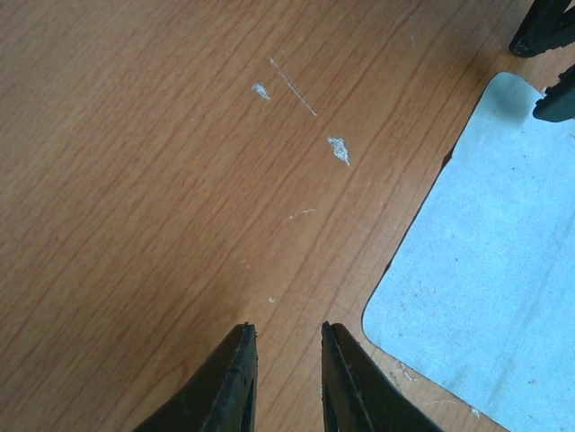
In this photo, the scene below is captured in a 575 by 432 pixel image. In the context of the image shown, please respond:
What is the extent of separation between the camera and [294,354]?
0.428 ft

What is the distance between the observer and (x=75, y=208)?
0.120 m

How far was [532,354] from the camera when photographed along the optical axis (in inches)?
5.93

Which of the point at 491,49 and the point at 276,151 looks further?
the point at 491,49

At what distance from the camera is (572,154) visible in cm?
16.5

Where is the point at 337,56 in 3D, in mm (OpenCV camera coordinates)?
(22, -67, 145)

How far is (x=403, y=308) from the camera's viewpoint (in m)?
0.141

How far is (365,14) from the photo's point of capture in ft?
0.491

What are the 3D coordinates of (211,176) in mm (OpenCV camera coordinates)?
(-27, -15, 131)

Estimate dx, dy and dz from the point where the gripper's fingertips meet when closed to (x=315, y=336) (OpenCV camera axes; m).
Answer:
(0.010, 0.010, 0.038)

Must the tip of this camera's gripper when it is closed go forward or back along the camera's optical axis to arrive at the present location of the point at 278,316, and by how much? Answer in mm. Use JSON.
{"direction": "forward", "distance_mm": 36}

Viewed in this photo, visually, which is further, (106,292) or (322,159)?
(322,159)

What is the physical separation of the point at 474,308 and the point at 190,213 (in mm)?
123

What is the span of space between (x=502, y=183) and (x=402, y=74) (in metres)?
0.066

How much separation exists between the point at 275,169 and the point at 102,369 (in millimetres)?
92

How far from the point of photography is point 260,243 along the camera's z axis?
0.433ft

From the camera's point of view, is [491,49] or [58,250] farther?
[491,49]

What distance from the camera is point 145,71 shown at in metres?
0.129

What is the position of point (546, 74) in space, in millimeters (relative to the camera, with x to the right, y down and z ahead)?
(125, -68, 166)

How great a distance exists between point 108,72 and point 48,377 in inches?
4.19

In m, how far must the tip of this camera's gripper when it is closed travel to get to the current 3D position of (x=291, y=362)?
0.040

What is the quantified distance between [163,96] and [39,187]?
0.053 metres

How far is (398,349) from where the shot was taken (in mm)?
139

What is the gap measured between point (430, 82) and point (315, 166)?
0.066 meters

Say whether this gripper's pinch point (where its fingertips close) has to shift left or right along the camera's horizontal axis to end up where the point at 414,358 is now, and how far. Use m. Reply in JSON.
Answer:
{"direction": "right", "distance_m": 0.051}
